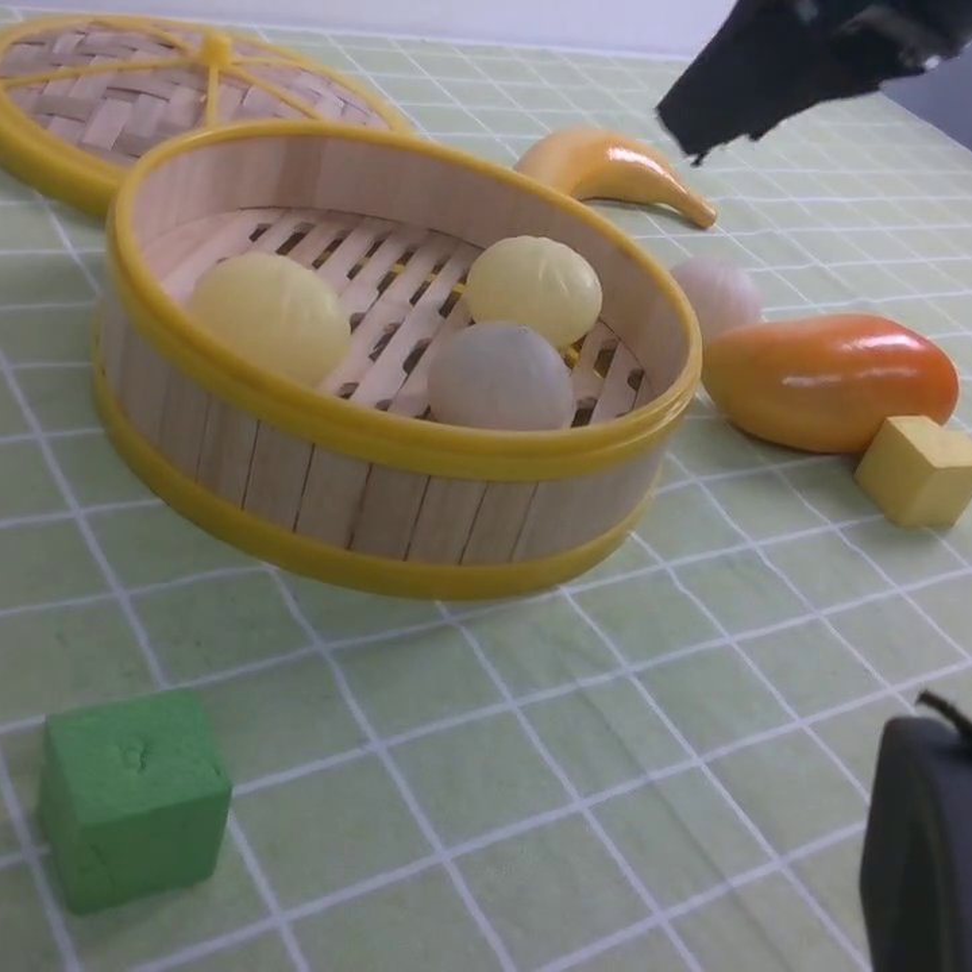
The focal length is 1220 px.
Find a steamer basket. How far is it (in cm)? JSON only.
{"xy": [396, 504], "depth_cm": 37.6}
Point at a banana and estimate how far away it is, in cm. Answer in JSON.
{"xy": [594, 164], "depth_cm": 67.2}
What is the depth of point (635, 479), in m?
0.423
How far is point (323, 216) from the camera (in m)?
0.531
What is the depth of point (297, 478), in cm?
37.4
